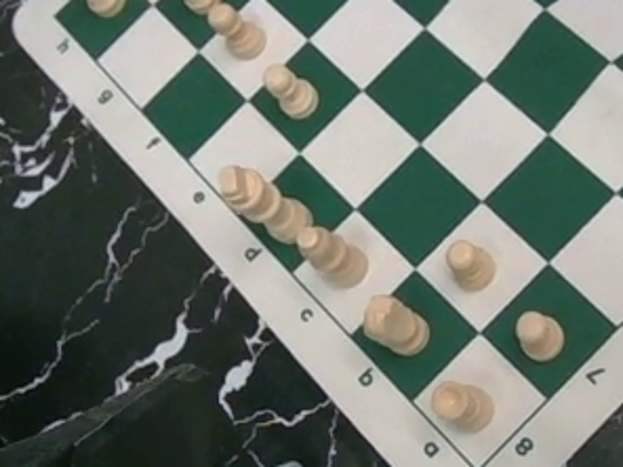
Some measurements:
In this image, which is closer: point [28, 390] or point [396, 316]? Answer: point [396, 316]
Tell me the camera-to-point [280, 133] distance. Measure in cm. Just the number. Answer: 39.9
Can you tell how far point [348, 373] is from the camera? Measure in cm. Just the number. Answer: 35.6
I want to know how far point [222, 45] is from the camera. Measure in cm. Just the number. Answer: 42.5
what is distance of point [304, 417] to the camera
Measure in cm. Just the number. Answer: 36.0
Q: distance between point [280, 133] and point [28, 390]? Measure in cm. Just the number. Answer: 15.2
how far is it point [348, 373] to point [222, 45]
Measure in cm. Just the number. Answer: 16.2
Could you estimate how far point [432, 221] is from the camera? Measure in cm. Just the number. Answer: 36.0
